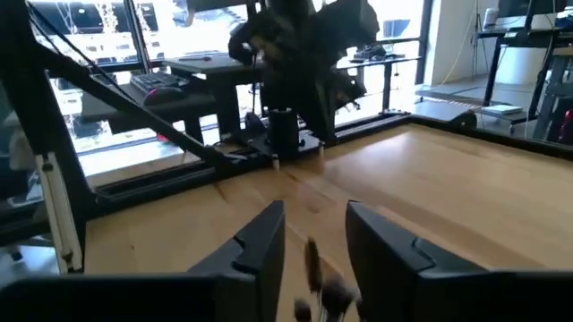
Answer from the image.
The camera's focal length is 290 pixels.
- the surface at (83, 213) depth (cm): 41.4
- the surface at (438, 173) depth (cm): 49.1
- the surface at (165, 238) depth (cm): 37.3
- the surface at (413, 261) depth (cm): 6.3
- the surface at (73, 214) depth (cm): 40.4
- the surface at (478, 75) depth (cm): 472.7
